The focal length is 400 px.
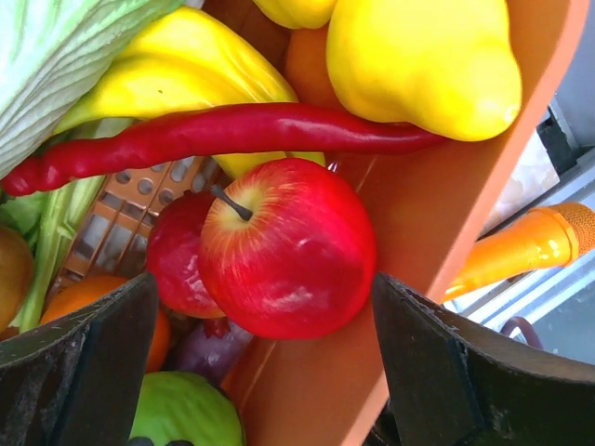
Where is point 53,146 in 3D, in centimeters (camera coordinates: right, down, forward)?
(-12.7, -4.0, 20.1)

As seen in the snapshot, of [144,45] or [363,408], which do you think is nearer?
[363,408]

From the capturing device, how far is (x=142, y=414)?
17.9 cm

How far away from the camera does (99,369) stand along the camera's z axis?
0.094 meters

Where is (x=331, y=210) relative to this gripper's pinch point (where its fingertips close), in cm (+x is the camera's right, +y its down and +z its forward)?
(2.5, -2.6, 0.5)

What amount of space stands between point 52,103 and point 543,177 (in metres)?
0.365

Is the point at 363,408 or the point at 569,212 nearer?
the point at 363,408

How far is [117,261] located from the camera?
0.870ft

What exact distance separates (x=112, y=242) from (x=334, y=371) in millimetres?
172

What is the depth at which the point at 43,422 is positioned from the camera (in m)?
0.071

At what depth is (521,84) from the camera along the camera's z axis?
0.154m

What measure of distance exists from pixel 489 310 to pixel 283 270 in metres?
0.275

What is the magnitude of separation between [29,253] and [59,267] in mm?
28

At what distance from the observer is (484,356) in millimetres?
78

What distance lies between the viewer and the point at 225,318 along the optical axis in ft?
0.809

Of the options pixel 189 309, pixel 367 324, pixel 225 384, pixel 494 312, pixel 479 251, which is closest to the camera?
pixel 367 324

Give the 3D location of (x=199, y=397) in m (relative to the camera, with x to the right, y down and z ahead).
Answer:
(-0.049, 0.086, 0.195)

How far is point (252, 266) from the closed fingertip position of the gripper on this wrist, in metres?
0.007

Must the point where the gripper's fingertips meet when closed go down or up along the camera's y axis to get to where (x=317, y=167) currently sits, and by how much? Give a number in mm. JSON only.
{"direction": "up", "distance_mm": 44}

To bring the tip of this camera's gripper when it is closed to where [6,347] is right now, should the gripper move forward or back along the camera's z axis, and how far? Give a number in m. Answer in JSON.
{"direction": "back", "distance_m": 0.070}

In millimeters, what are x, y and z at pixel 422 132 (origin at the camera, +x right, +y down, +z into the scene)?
(55, -40, 180)

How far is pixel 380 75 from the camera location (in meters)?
0.153

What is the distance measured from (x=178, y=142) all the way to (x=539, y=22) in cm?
15.1

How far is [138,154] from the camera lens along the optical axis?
18.8 centimetres

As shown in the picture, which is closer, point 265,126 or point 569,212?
point 265,126

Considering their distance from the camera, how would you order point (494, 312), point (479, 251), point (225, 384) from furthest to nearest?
point (494, 312) > point (479, 251) > point (225, 384)

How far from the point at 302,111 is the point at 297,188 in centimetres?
3.9
